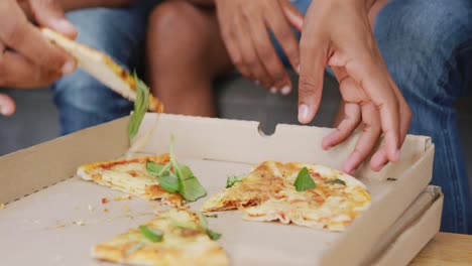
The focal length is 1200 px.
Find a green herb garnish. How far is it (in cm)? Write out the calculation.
Pixel: (138, 107)
Endpoints: (131, 139), (135, 72)
Size in pixels = √((135 - 131)² + (139 - 72)²) = 67 px
Physical size ≈ 6.0 cm
Depth = focal length × physical size / size in pixels = 1200 × 6.0 / 67 = 107.5 cm
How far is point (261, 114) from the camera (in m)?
1.365
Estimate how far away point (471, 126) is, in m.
1.305
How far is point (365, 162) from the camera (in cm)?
102.3
